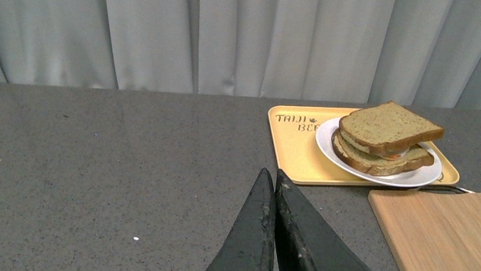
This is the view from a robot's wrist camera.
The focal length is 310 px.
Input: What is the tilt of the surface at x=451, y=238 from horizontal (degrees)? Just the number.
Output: 0
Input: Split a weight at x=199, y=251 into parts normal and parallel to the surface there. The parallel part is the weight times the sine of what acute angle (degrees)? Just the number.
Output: 0
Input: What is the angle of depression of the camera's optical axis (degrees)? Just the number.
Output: 35
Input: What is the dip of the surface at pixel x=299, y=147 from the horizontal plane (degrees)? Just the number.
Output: 1
